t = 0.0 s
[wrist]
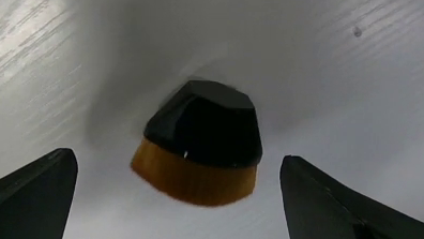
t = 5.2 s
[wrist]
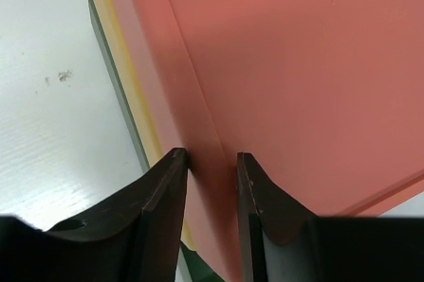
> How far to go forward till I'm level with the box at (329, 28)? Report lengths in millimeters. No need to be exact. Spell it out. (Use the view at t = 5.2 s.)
Sixty millimetres.
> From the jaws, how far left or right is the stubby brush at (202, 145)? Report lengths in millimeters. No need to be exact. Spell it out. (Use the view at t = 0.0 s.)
Right: nine millimetres.
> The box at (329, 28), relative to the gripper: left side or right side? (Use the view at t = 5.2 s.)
Right.
